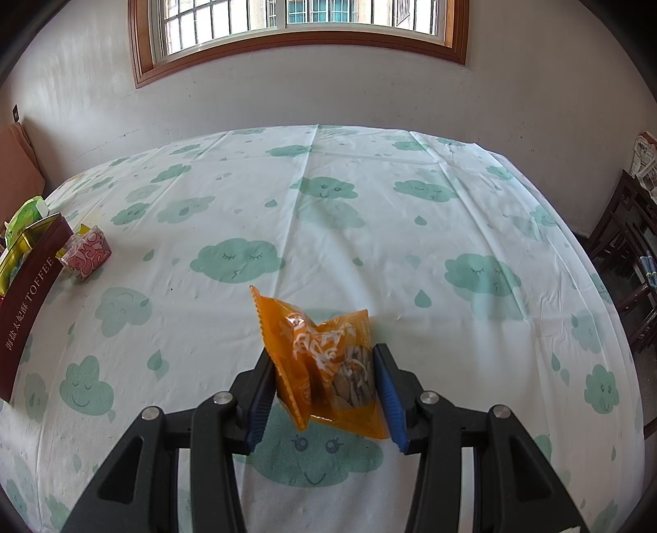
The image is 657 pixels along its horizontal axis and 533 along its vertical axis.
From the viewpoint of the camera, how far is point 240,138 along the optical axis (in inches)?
14.56

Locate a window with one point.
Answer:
[299,20]

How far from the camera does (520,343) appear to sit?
127mm

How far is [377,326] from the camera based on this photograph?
14.1 centimetres

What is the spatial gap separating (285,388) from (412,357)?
0.244 feet

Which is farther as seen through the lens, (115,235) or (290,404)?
(115,235)

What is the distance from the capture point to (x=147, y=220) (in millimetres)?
219

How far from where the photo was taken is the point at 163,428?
0.058 m

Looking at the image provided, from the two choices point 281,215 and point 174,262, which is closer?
point 174,262

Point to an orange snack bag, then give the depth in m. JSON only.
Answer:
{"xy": [318, 356], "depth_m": 0.094}

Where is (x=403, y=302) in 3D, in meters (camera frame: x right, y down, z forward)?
(0.050, 0.012, 0.151)

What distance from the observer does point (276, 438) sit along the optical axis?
0.102m

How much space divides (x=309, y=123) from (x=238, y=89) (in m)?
0.369

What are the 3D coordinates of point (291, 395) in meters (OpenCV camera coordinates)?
(-0.012, 0.041, 0.086)

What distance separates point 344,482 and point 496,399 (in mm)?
93

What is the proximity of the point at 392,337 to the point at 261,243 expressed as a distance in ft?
0.383

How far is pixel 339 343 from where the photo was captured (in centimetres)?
9.9

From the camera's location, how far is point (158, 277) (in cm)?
16.6

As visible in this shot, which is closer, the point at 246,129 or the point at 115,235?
the point at 115,235
